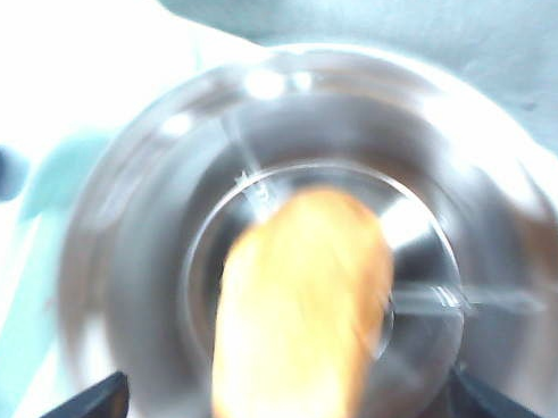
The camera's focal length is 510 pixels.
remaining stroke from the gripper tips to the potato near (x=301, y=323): 3.1 cm
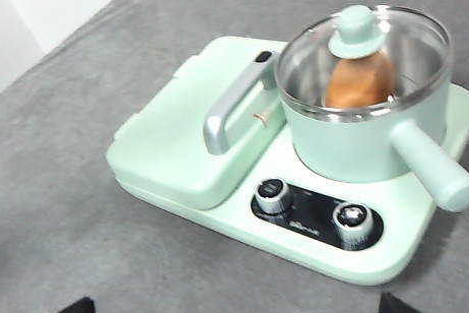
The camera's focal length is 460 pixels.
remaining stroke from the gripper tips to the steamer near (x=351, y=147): 29.4 cm
